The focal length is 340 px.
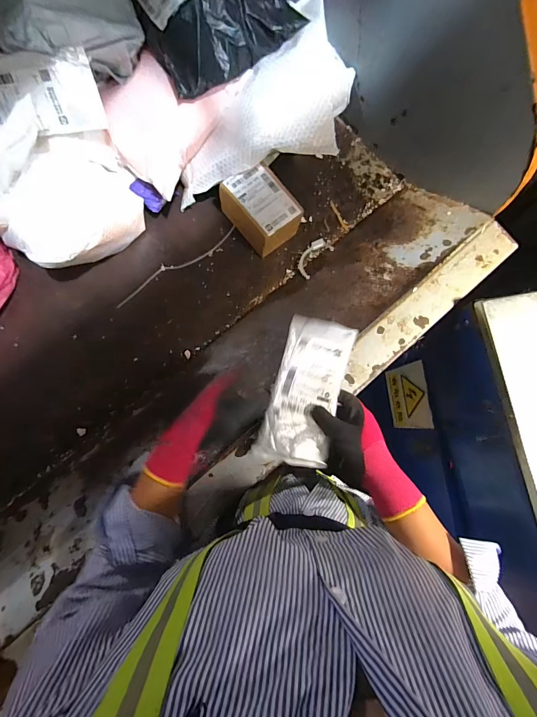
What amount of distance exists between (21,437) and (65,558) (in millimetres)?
225

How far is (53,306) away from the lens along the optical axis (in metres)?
0.610

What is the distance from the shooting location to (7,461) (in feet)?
1.871

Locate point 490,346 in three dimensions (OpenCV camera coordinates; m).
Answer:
(0.347, -0.019, 0.528)

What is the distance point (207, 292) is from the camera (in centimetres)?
64.6

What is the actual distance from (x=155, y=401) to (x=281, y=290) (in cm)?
30.6

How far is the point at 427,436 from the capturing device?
0.750 m

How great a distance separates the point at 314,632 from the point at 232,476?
0.282m

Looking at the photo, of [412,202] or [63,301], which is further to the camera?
[412,202]

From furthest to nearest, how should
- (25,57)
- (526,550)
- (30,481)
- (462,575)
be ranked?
(30,481), (526,550), (25,57), (462,575)

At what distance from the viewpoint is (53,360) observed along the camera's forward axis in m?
0.605

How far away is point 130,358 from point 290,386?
0.309 meters

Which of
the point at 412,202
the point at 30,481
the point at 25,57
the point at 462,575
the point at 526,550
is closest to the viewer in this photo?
the point at 462,575

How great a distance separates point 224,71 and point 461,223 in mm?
471

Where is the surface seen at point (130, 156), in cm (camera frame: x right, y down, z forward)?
(-24.0, -35.0, 58.8)

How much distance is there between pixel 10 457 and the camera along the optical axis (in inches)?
22.50

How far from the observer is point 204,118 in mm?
553

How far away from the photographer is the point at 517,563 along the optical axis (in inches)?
21.38

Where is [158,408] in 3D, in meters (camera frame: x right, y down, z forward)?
(-0.189, 0.087, 0.584)

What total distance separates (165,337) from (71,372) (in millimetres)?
176

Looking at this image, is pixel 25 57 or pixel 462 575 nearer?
pixel 462 575

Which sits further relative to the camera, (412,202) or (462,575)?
(412,202)

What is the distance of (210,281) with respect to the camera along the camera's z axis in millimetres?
649
